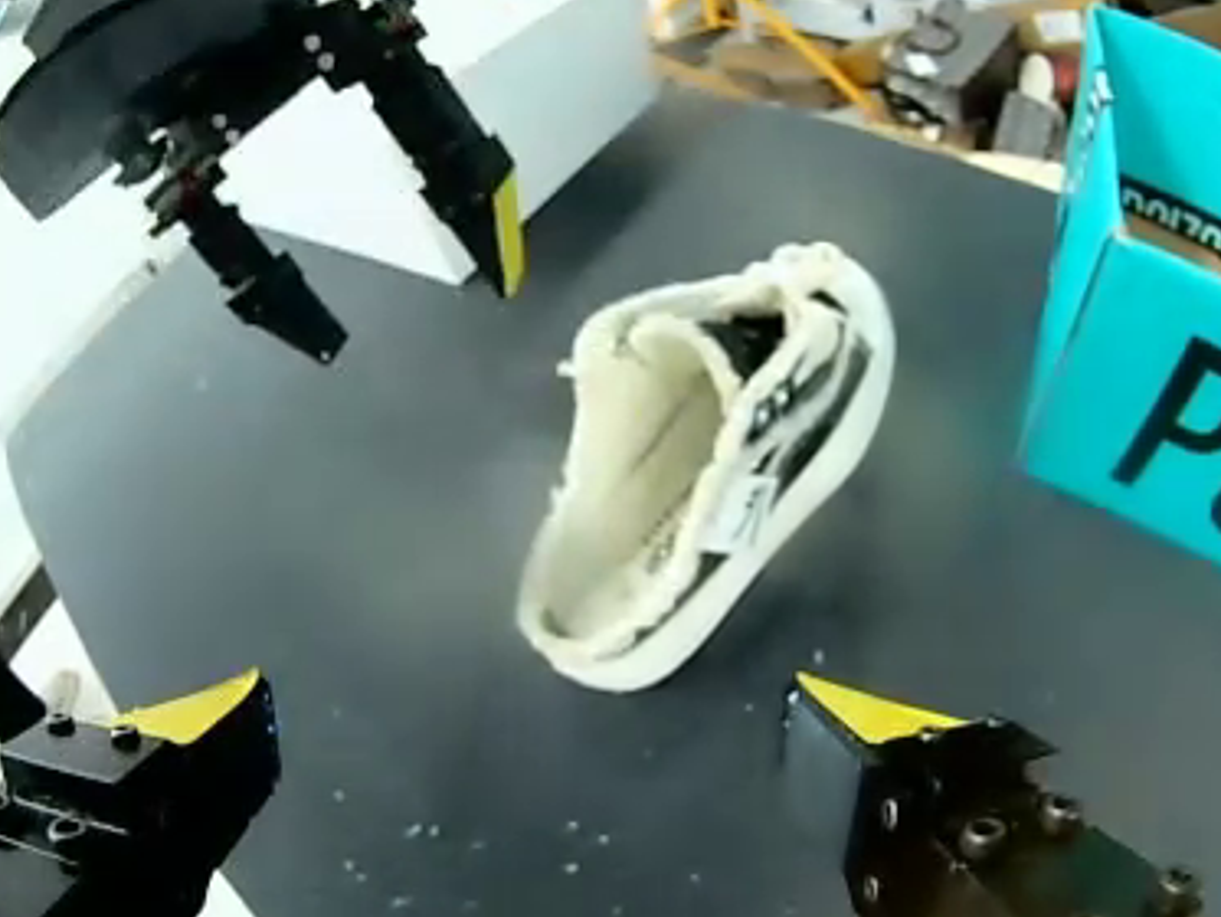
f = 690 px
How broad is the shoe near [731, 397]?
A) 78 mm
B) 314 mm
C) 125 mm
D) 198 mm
C) 125 mm
